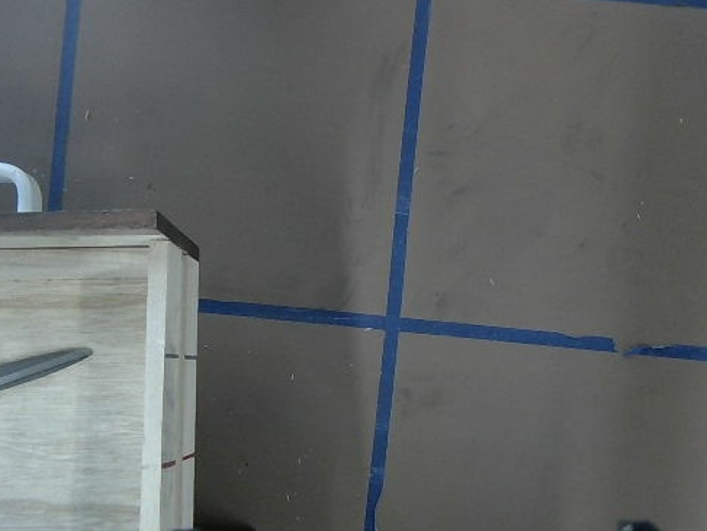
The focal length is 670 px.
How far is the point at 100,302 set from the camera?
1.221 feet

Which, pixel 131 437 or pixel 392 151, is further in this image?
pixel 392 151

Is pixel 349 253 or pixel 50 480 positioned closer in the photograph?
pixel 50 480

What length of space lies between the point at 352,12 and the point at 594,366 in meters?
0.297

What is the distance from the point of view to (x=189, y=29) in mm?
476

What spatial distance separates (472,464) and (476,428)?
2.6cm

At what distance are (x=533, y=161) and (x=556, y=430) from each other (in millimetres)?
187

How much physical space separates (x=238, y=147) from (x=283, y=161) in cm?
3.3

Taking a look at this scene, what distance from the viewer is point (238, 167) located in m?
0.474

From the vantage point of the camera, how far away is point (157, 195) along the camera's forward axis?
0.476 m

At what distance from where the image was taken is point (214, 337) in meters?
0.474

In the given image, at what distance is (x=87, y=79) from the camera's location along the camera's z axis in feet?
1.569

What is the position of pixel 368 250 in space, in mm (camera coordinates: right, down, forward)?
(10, -10, 471)

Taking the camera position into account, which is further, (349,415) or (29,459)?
(349,415)

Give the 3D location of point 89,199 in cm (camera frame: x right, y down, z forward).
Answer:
(-18.6, -4.6, 47.7)

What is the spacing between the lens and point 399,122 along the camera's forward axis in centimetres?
47.1

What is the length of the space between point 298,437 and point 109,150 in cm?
24.2

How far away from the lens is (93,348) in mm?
368

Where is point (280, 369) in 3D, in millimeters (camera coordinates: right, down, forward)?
(-51, 73, 472)

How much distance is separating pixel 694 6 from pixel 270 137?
303mm

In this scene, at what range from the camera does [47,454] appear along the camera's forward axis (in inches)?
14.10
